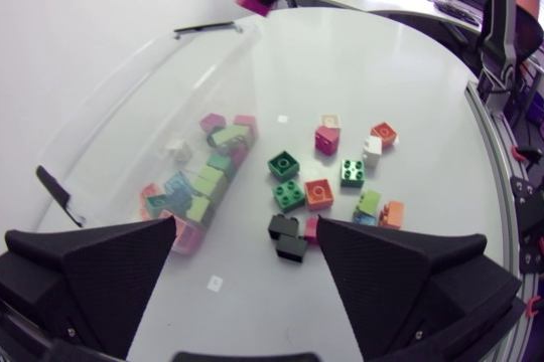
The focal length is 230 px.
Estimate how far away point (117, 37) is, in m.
0.497
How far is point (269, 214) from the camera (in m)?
0.288
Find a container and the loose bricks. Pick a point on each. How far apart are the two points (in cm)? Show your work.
Container: at (124, 131), depth ≈ 29.7 cm
Loose bricks: at (320, 191), depth ≈ 27.3 cm
Gap in the image plane ≈ 28.2 cm
Depth gap = 29.7 − 27.3 = 2.4 cm
Distance = √(gap in the image plane² + depth gap²) = √(28.2² + 2.4²) = 28.3 cm
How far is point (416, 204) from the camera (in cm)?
24.3
